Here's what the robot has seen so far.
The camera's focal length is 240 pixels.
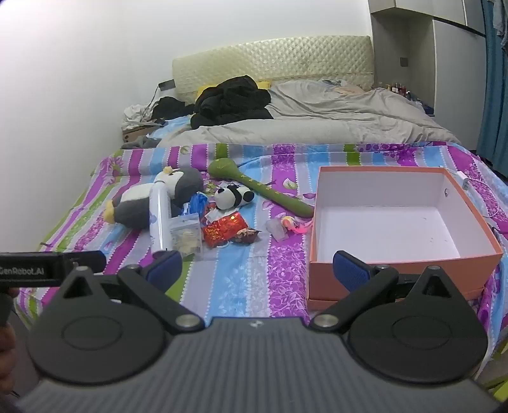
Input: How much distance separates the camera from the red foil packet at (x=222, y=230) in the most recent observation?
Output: 54.5 centimeters
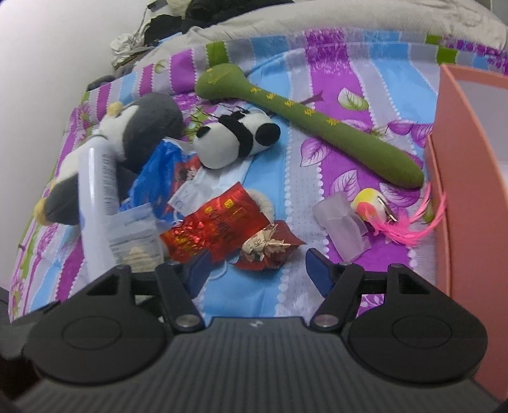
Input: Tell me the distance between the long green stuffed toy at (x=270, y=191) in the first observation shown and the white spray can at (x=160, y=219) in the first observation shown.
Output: 30.3 centimeters
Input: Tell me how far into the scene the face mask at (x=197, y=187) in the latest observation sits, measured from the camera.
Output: 26.2 centimeters
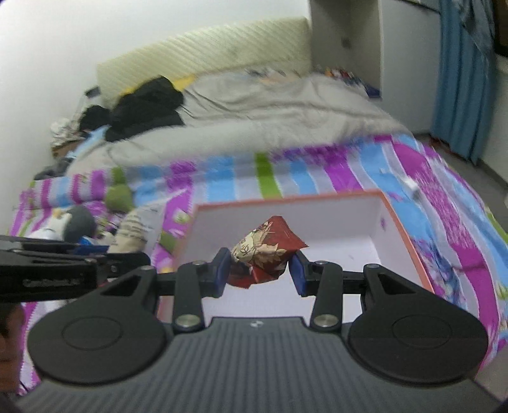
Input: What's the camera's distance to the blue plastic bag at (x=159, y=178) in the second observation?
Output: 25.6 centimeters
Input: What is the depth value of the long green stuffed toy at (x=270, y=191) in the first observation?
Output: 65.4 centimeters
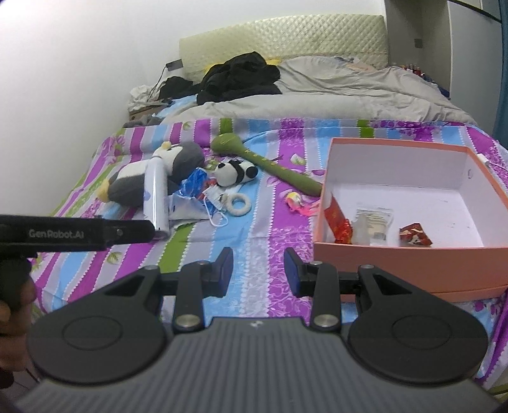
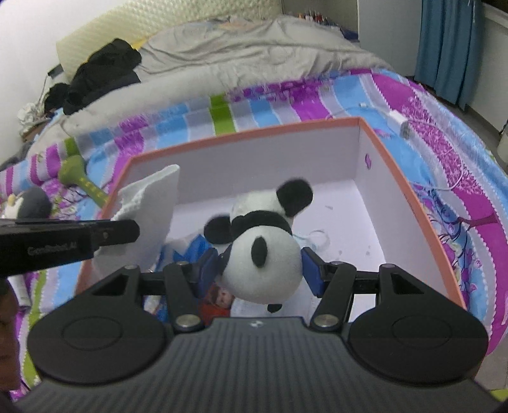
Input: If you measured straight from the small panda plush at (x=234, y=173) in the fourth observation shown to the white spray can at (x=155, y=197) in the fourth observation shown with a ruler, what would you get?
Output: 20.1 centimeters
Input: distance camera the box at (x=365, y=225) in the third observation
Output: 41.5 centimeters
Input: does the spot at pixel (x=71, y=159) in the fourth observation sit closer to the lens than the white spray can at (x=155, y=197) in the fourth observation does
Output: No
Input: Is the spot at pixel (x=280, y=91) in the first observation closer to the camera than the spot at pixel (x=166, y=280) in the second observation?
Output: No
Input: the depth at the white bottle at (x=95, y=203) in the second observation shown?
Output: 24.6 centimeters
